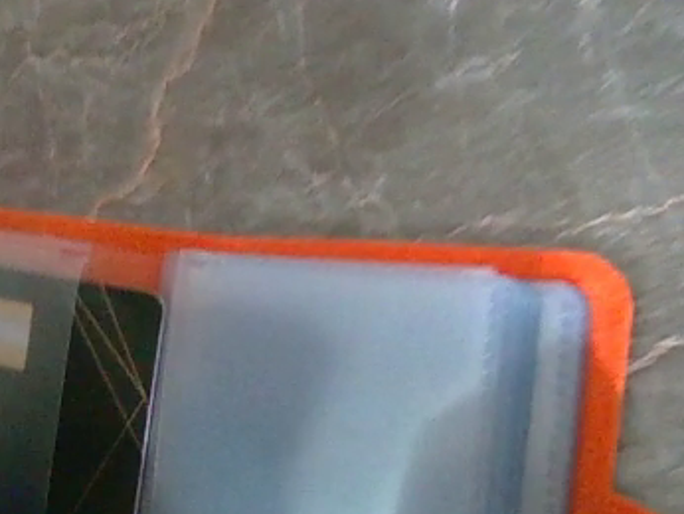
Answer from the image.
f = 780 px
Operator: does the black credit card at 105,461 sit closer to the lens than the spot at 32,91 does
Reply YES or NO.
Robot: YES
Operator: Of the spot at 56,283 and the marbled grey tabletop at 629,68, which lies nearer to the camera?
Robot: the marbled grey tabletop at 629,68
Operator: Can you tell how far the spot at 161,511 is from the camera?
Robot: 11.5 centimeters
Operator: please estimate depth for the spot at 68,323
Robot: 12.7 centimeters
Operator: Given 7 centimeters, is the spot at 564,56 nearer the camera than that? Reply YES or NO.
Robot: NO
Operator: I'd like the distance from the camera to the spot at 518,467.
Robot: 9.5 centimeters
